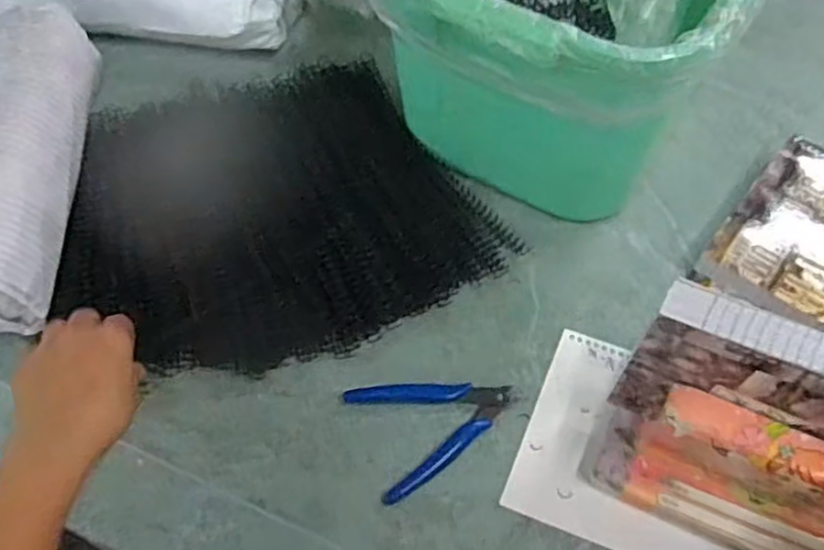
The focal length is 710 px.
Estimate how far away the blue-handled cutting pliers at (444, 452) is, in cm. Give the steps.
Opposite edges: (340, 397), (512, 397)
Physical span parallel to the image plane ≈ 12.3 cm
Apparent span = 512 - 340 = 172 px
Depth = focal length * physical span / apparent span = 710 * 12.3 / 172 = 50.8 cm
